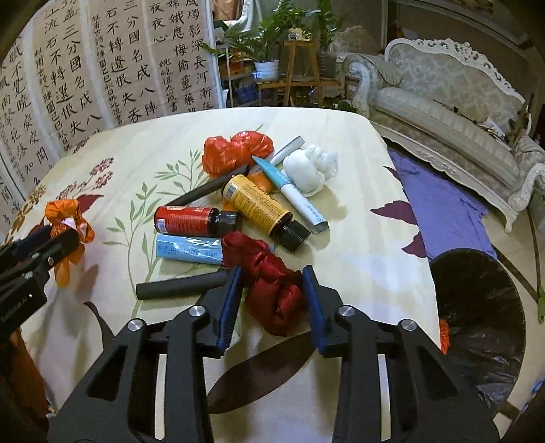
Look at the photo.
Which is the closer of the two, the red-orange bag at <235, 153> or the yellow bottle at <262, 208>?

the yellow bottle

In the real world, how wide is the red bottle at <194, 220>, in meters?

0.023 m

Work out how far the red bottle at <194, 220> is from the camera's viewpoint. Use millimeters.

145 mm

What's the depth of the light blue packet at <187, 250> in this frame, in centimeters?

14.0 cm

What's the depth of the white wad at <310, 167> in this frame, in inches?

6.3 in

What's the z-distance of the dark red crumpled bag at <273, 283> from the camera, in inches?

4.0 in

